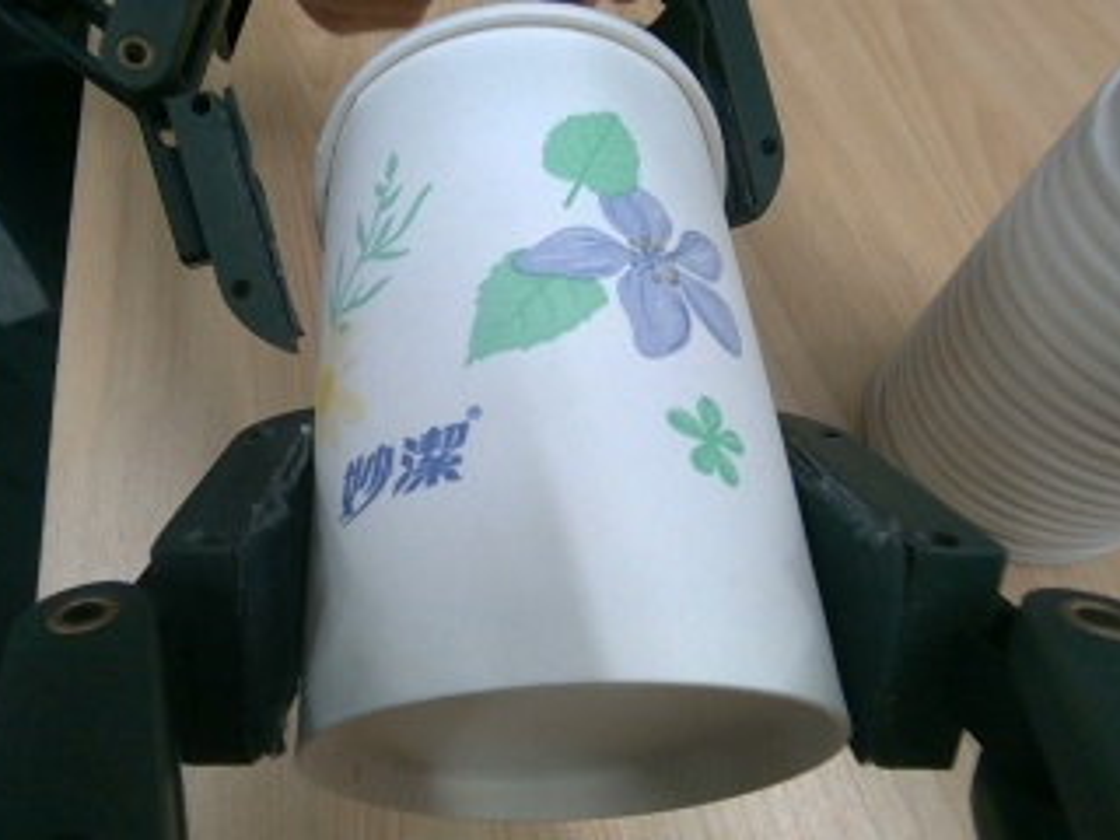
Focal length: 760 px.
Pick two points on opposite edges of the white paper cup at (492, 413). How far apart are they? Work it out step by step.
Actual size ≈ 5.0 cm
Edges: (320, 413), (775, 413)
Size in pixels = 775 - 320 = 455 px
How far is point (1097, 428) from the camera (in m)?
0.146
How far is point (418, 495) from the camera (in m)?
0.071
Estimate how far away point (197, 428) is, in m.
0.229
